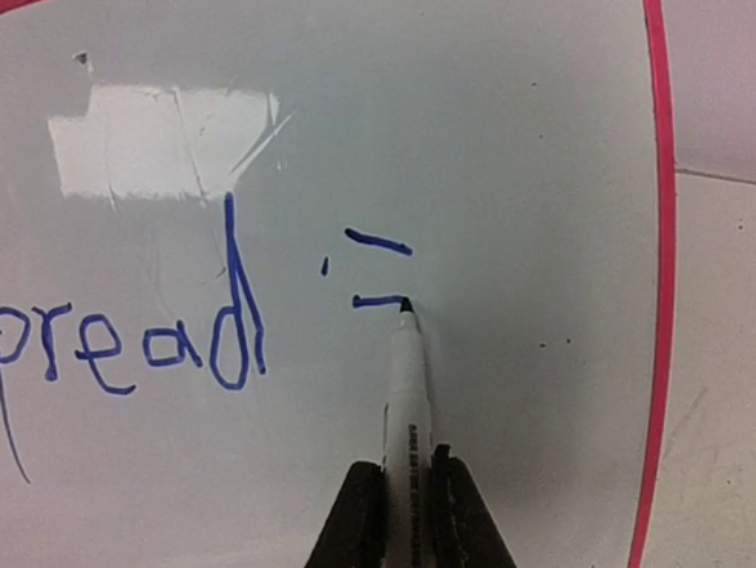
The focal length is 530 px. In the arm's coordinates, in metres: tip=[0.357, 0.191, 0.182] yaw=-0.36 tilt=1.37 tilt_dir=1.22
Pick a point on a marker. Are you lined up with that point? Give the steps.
Marker: pixel (404, 416)
Going straight down, the gripper lands at: (416, 483)
Gap right in the picture ≈ -0.001 m
Gap up in the picture ≈ 0.012 m
Picture right, in the arm's axes = (cos(yaw), sin(yaw)) = (cos(-0.36), sin(-0.36)) = (0.936, -0.352)
Picture up, in the arm's axes = (-sin(yaw), cos(yaw)) = (0.352, 0.936)
Move = gap right × picture right + gap up × picture up = -0.001 × (0.936, -0.352) + 0.012 × (0.352, 0.936) = (0.003, 0.012) m
New position = tip + move = (0.357, 0.191) + (0.003, 0.012) = (0.360, 0.203) m
Length of the move = √(0.003² + 0.012²) = 0.012 m
Lined up (within 0.02 m)? 0.012 < 0.02, so yes
